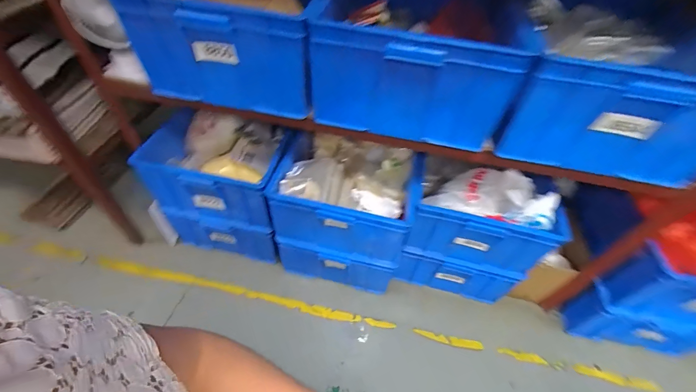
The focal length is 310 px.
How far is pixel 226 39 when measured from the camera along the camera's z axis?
2.108 feet

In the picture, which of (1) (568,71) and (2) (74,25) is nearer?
(1) (568,71)

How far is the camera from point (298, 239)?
1007mm

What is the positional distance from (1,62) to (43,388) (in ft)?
3.103

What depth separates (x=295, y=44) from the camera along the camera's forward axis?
64.2 centimetres

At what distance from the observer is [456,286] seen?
112.4 centimetres

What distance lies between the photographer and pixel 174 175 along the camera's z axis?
913 mm

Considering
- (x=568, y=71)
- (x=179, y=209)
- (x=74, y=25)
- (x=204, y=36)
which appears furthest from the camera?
(x=179, y=209)

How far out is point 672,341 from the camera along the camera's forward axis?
1004mm

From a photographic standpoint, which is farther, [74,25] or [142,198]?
[142,198]

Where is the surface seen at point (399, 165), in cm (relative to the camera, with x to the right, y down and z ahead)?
(17.9, -10.4, 107.9)

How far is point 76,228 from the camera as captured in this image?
122.6 cm

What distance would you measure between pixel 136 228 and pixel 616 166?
151.3cm

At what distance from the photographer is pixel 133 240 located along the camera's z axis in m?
1.243

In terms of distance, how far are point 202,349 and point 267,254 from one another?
0.835 metres

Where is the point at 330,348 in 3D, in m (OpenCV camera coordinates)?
(-0.057, 0.502, 1.037)

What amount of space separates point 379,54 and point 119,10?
527 millimetres

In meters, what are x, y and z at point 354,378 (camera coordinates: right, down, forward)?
(0.020, 0.567, 0.977)

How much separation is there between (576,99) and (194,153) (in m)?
1.147

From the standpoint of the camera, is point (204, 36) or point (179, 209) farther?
point (179, 209)

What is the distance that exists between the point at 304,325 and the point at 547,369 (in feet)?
2.668

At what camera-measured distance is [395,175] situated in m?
1.067

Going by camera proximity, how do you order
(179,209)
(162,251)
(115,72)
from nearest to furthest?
(115,72)
(179,209)
(162,251)
